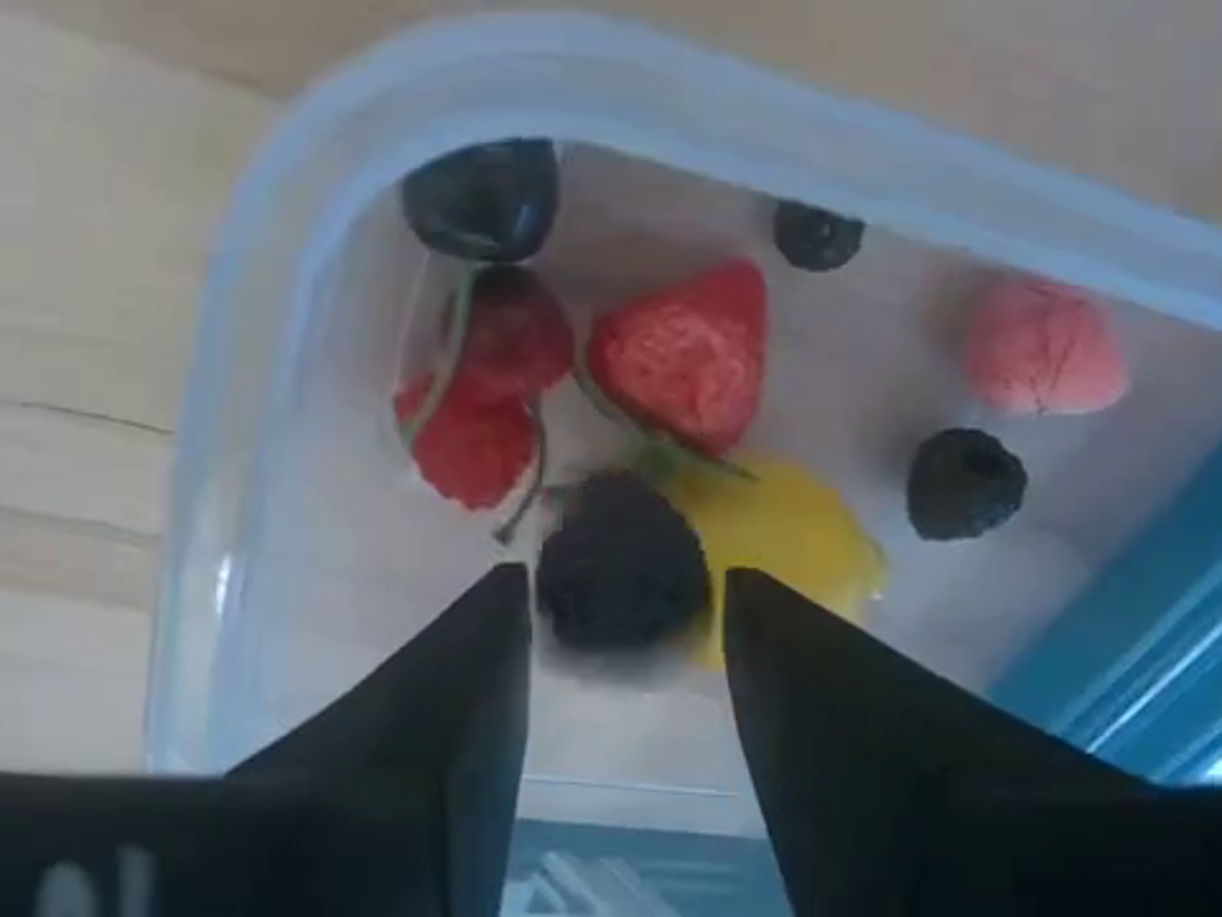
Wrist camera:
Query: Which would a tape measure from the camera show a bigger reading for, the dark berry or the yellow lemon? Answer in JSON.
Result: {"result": "the yellow lemon"}
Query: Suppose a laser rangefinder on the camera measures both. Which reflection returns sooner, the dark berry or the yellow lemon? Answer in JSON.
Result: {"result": "the dark berry"}
